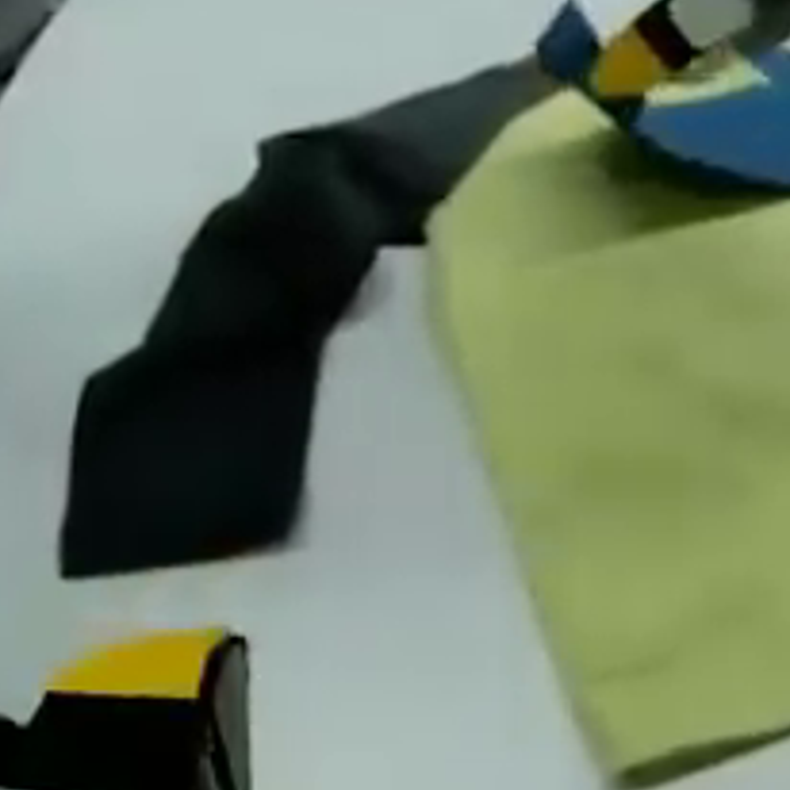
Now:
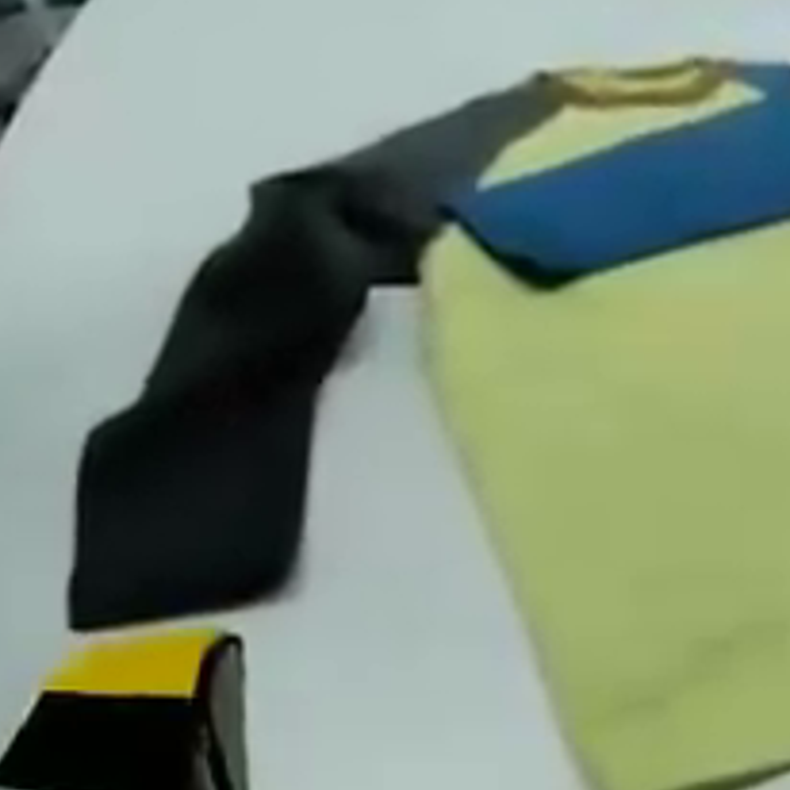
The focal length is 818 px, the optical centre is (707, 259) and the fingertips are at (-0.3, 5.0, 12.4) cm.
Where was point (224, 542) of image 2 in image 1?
[223, 496]
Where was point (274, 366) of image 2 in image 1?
[278, 322]
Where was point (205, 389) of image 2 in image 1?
[207, 340]
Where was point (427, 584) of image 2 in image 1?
[431, 541]
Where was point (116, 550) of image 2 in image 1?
[111, 500]
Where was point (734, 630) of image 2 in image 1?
[734, 595]
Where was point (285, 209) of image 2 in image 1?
[294, 166]
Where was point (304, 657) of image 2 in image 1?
[307, 612]
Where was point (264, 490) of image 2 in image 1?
[266, 445]
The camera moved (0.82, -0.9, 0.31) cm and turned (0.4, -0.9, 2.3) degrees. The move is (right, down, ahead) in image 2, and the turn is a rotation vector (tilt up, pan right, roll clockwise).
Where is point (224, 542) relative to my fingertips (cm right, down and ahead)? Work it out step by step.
In image 1: (223, 496)
Lens distortion: too large to triangulate
Estimated depth ≈ 21.9 cm
Right of the camera ≈ -15.6 cm
Down from the camera ≈ 9.1 cm
Offset = (right, down, depth) − fingertips = (-15.6, 9.1, 21.9) − (-0.3, 5.0, 12.4) = (-15.3, 4.1, 9.5) cm
Is that point where the fingertips would close? no
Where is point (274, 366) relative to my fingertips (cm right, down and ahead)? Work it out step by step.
In image 1: (278, 322)
Lens distortion: too large to triangulate
Estimated depth ≈ 28.0 cm
Right of the camera ≈ -16.6 cm
Down from the camera ≈ 4.1 cm
Offset = (right, down, depth) − fingertips = (-16.6, 4.1, 28.0) − (-0.3, 5.0, 12.4) = (-16.3, -0.9, 15.6) cm
Is that point where the fingertips would close? no
